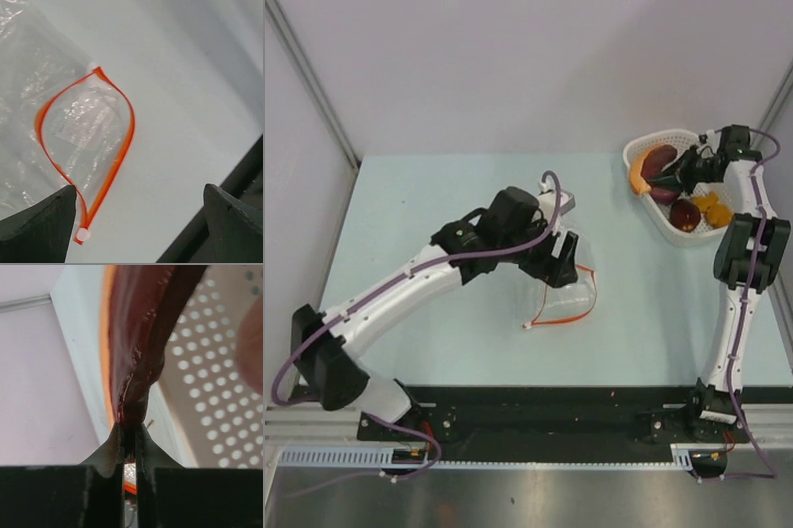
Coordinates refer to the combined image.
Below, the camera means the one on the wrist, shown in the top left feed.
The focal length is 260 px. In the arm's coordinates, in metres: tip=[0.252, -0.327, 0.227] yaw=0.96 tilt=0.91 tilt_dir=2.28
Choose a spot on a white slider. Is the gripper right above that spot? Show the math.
White slider: at (82, 234)
Spot straight below the gripper: (93, 168)
Gap right in the image: about -0.016 m
Gap up in the image: about -0.089 m
Image right, in the arm's axes = (cos(yaw), sin(yaw)) = (cos(0.96), sin(0.96)) = (0.574, 0.819)
Image up, in the arm's axes = (-sin(yaw), cos(yaw)) = (-0.819, 0.574)
Move = gap right * image right + gap up * image up = -0.016 * (0.574, 0.819) + (-0.089) * (-0.819, 0.574) = (0.064, -0.064) m
Target = tip + move = (0.252, -0.327) + (0.064, -0.064) = (0.316, -0.391) m
Distance to move = sqrt(0.064^2 + (-0.064)^2) = 0.091 m
Lined up (within 0.02 m)? 0.091 >= 0.02, so no
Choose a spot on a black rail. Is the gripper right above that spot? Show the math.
Black rail: at (239, 178)
Spot straight below the gripper: (93, 168)
Gap right in the image: about 0.242 m
Gap up in the image: about -0.023 m
Image right, in the arm's axes = (cos(yaw), sin(yaw)) = (cos(0.96), sin(0.96)) = (0.574, 0.819)
Image up, in the arm's axes = (-sin(yaw), cos(yaw)) = (-0.819, 0.574)
Move = gap right * image right + gap up * image up = 0.242 * (0.574, 0.819) + (-0.023) * (-0.819, 0.574) = (0.158, 0.185) m
Target = tip + move = (0.252, -0.327) + (0.158, 0.185) = (0.410, -0.142) m
Distance to move = sqrt(0.158^2 + 0.185^2) = 0.243 m
Lined up (within 0.02 m)? 0.243 >= 0.02, so no
